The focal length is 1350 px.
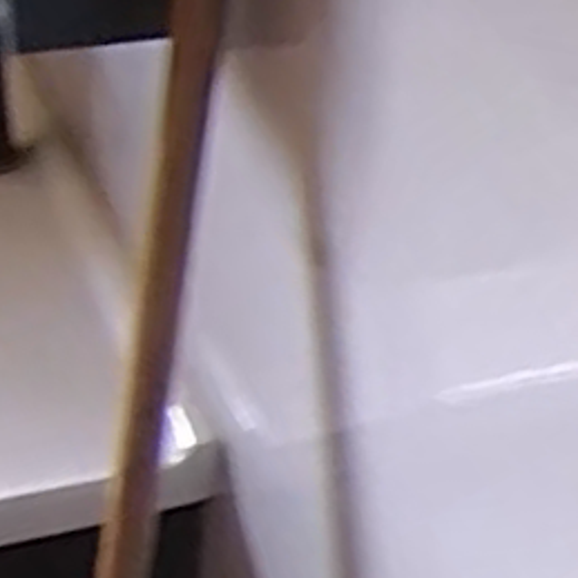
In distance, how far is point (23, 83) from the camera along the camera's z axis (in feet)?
3.50

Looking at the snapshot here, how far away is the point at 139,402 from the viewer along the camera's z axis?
748 mm

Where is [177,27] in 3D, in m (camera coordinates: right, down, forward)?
(-0.056, -0.130, 0.674)

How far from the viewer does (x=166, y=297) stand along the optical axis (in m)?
0.72

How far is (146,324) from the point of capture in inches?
28.51

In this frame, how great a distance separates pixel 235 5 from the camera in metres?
0.66

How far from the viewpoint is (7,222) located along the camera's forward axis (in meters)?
1.14

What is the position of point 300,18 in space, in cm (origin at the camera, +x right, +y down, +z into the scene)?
(0.6, -13.4, 67.4)

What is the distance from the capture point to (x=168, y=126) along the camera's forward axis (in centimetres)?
69.8

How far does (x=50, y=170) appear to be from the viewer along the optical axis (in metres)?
1.13

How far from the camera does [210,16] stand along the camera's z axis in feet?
2.20
